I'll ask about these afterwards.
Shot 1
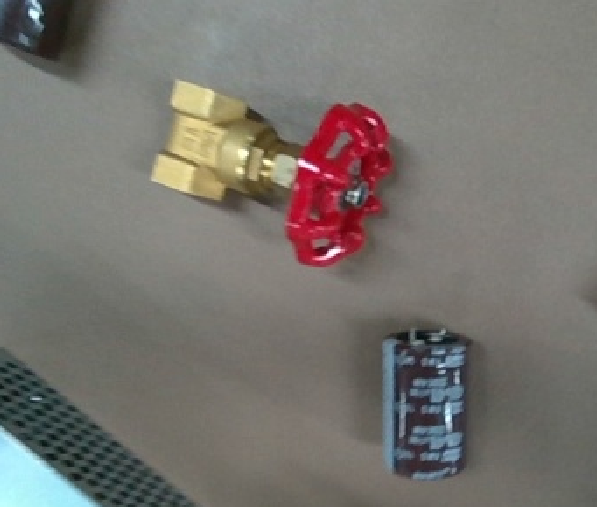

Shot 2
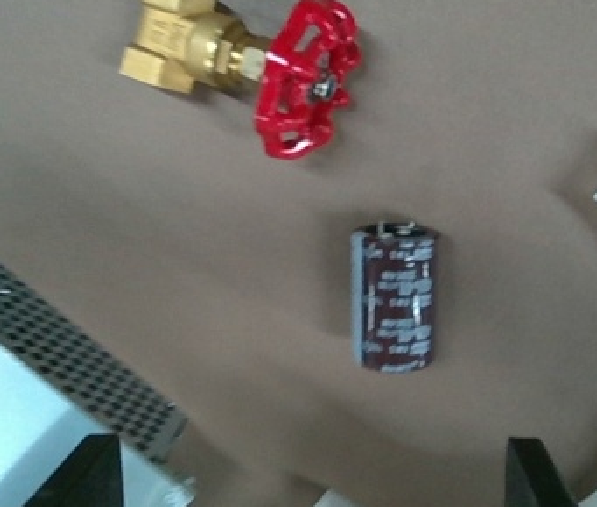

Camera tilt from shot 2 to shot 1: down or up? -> Up.
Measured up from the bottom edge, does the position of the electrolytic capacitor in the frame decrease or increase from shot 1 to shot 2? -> Increase.
